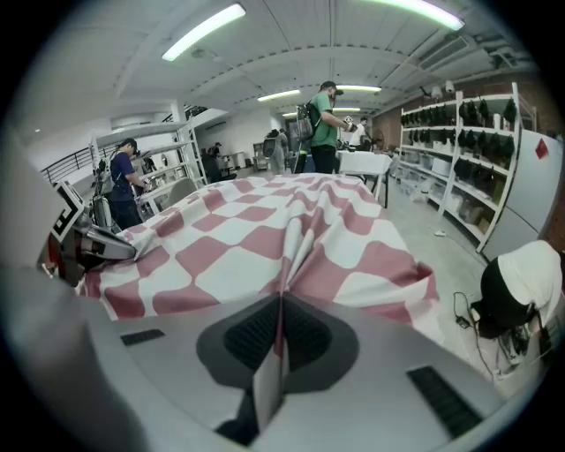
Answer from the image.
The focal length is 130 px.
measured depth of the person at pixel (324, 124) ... 118 centimeters.
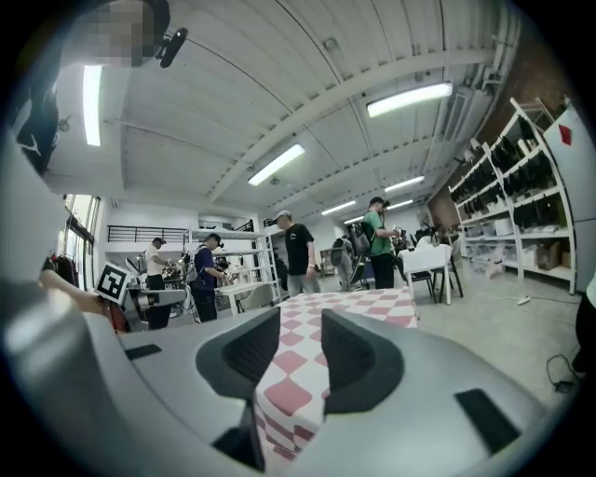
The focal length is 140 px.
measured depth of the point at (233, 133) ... 167 centimeters.
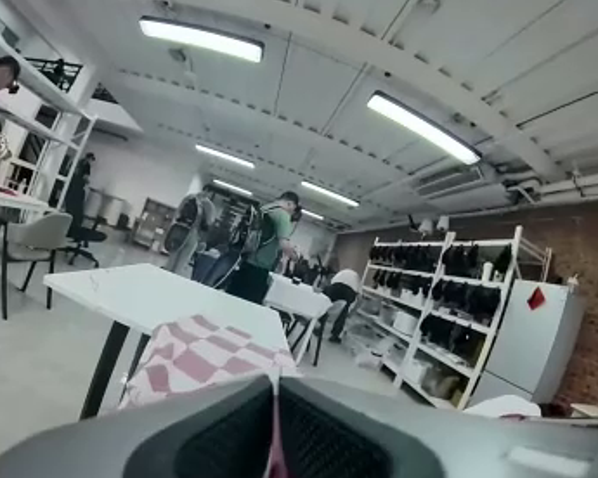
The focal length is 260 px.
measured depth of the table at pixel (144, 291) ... 77 centimeters.
